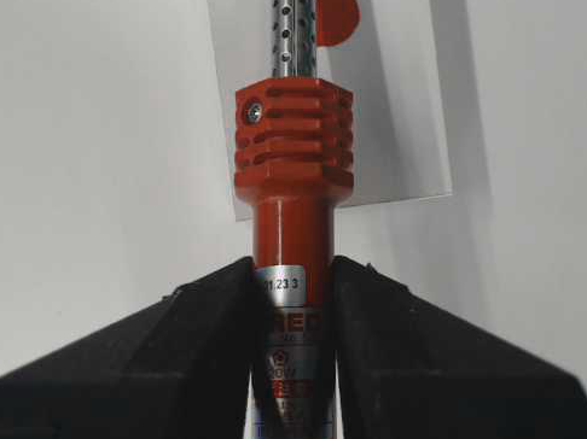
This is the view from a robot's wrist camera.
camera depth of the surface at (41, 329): 21 cm
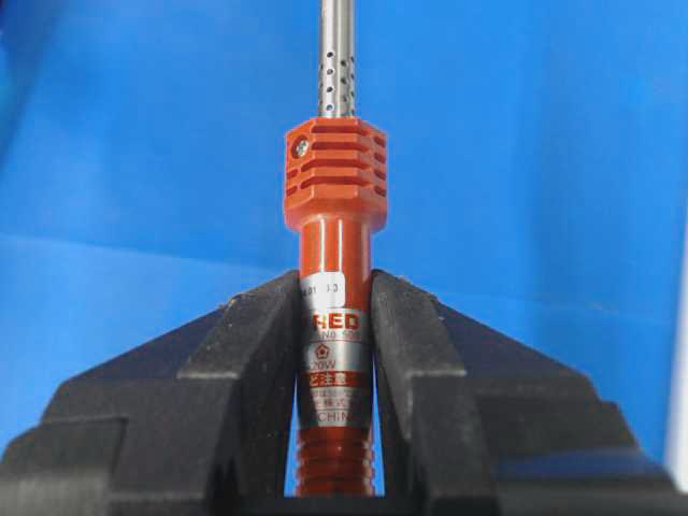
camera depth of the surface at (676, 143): 24 cm
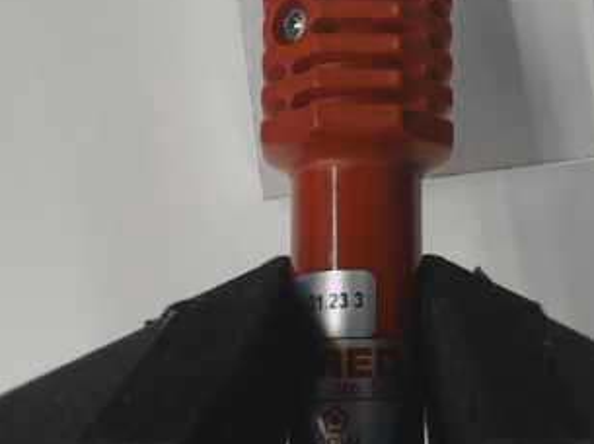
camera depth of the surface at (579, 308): 21 cm
